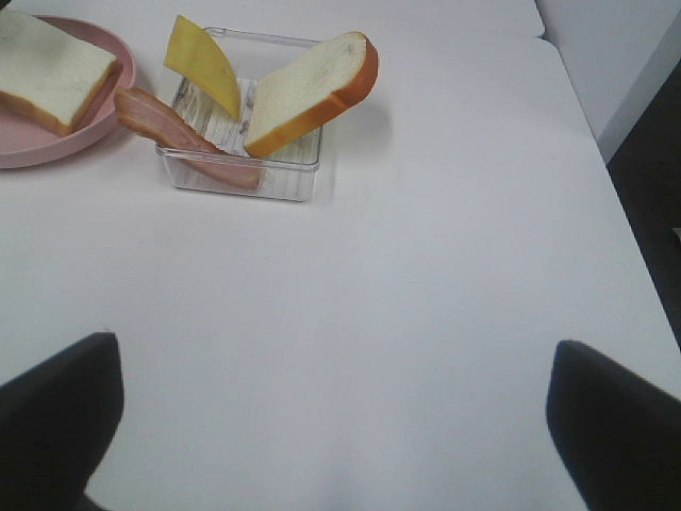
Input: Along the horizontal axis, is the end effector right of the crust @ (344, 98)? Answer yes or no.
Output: no
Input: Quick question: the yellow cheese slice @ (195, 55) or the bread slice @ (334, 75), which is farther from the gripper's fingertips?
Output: the yellow cheese slice
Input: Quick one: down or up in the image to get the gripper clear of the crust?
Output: down
